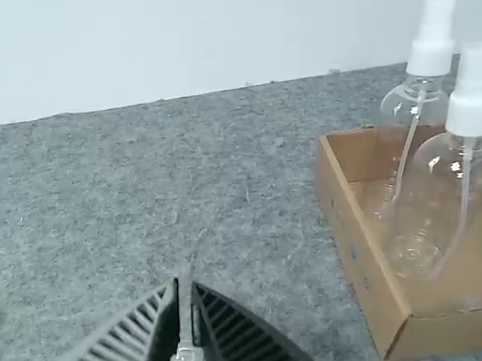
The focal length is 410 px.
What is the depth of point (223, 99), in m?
0.509
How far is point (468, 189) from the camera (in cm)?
25.3
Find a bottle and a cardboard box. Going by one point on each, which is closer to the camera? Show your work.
Bottle: at (420, 89), depth ~ 27.6 cm
Cardboard box: at (465, 311), depth ~ 23.2 cm
Comparison: 23.2 < 27.6
Closer: cardboard box
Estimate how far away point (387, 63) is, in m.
0.558
